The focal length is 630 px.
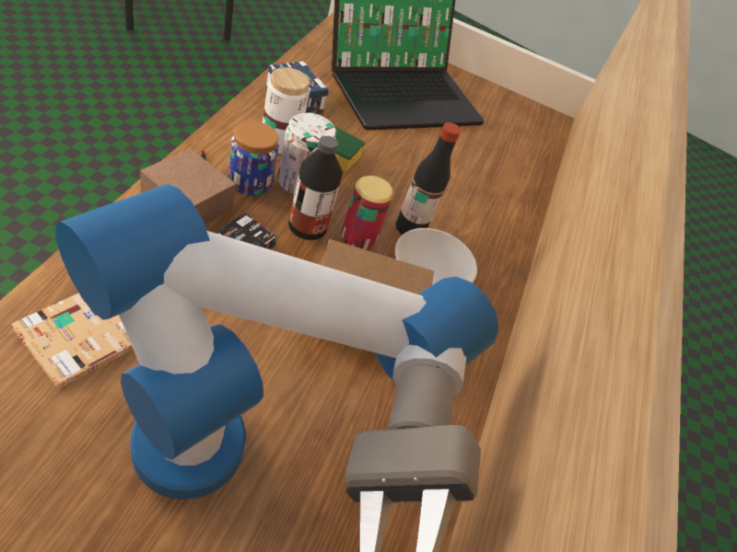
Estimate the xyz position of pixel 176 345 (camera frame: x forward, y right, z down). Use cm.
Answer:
(64.1, -19.7, 7.1)

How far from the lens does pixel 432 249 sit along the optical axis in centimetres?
113.4

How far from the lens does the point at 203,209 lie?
1025 millimetres

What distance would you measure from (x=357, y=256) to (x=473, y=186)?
17.72 inches

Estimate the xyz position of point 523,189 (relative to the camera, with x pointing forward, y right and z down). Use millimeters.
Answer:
(1355, 336, -189)

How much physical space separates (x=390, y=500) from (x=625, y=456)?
0.27 metres

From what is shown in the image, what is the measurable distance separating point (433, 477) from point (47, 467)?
1.543ft

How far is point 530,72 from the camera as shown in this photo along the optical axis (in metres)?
1.58

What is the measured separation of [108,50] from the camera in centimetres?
237.2

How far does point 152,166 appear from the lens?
3.389ft

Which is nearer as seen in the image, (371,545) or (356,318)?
(371,545)

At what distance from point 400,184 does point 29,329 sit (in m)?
0.71

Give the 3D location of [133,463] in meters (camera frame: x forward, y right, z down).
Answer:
(0.762, -0.286, 0.228)

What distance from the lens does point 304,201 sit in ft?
3.39

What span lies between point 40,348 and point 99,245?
0.34 meters

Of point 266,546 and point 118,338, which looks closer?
point 266,546

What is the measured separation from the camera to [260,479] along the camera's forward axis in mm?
798

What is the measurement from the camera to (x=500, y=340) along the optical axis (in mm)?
1052

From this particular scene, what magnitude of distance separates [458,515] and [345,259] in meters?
0.40

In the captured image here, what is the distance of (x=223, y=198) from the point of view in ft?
3.45

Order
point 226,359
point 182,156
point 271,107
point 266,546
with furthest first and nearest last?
point 271,107
point 182,156
point 266,546
point 226,359

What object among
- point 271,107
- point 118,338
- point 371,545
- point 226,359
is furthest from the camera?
point 271,107

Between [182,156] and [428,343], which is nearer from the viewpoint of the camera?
[428,343]
